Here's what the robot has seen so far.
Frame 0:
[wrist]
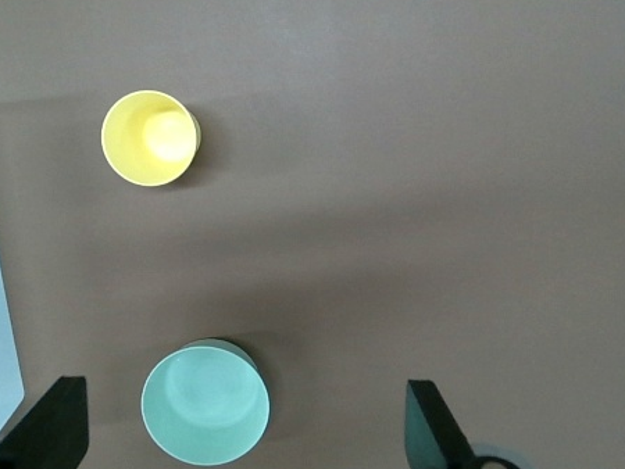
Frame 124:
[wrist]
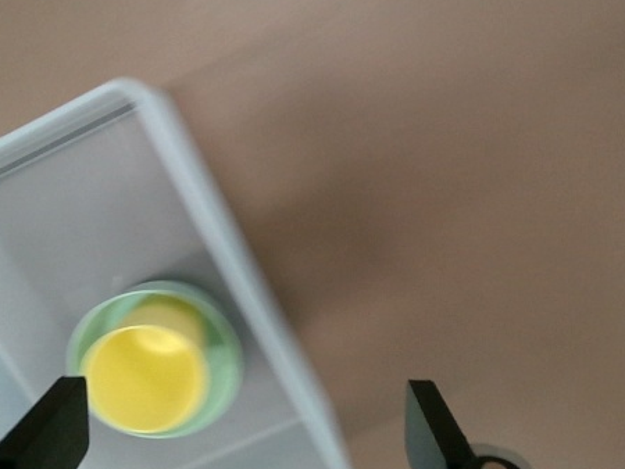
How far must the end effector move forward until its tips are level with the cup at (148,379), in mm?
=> 166
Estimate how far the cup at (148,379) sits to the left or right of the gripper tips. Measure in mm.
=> left 75
